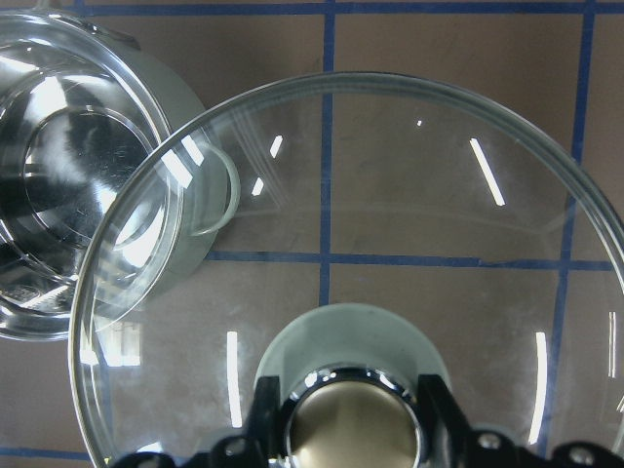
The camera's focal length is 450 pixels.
camera to the surface at [604, 108] distance pls
Measure in cm. Tell me briefly.
41.6 cm.
Which one is farther, camera-wise: the surface at [174, 168] or the surface at [582, 322]? Tell me briefly.
That's the surface at [582, 322].
Would you say the surface at [422, 97] lies more than 8.1 cm from where the camera is? Answer yes or no.
Yes.
Which one's nearer, the surface at [314, 383] or the surface at [55, 120]? Tell me briefly.
The closer one is the surface at [314, 383].
